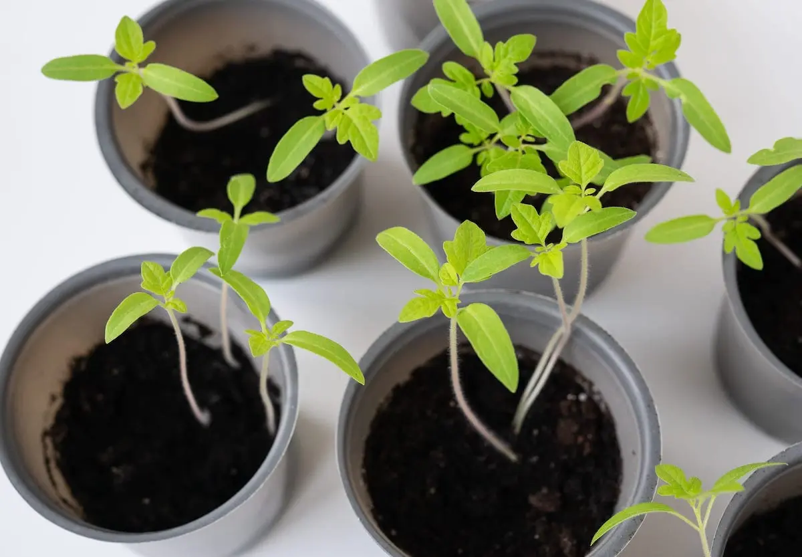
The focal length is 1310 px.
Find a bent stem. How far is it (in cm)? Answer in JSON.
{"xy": [464, 400], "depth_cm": 38.9}
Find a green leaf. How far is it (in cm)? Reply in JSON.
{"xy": [643, 176], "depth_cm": 31.6}
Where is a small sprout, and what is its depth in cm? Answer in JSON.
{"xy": [168, 303], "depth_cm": 34.6}
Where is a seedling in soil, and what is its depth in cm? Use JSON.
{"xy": [144, 77], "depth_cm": 38.0}
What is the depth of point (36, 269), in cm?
46.5
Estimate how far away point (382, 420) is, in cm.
39.9
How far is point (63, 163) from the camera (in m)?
0.481
